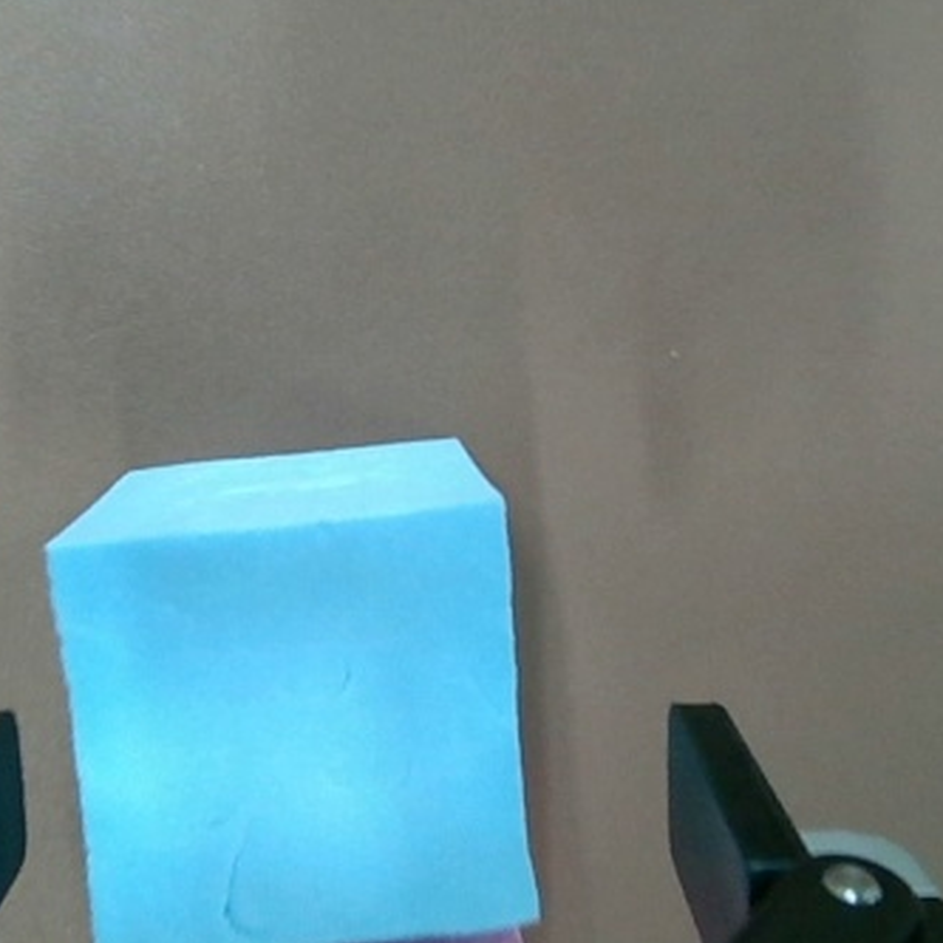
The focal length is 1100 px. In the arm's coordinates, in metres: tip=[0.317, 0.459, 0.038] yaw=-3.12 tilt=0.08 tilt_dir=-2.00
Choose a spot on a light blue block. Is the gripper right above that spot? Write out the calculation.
Light blue block: at (290, 732)
Spot straight below the gripper: (344, 726)
Gap right in the picture ≈ -0.007 m
Gap up in the picture ≈ 0.008 m
Picture right, in the arm's axes = (cos(yaw), sin(yaw)) = (cos(-3.12), sin(-3.12)) = (-1.000, -0.022)
Picture up, in the arm's axes = (-sin(yaw), cos(yaw)) = (0.022, -1.000)
Move = gap right · picture right + gap up · picture up = -0.007 · (-1.000, -0.022) + 0.008 · (0.022, -1.000) = (0.007, -0.008) m
Goal = tip + move = (0.317, 0.459) + (0.007, -0.008) = (0.324, 0.451) m
Distance to move = √(0.007² + (-0.008)²) = 0.011 m
Lined up (within 0.02 m)? 0.011 < 0.02, so yes
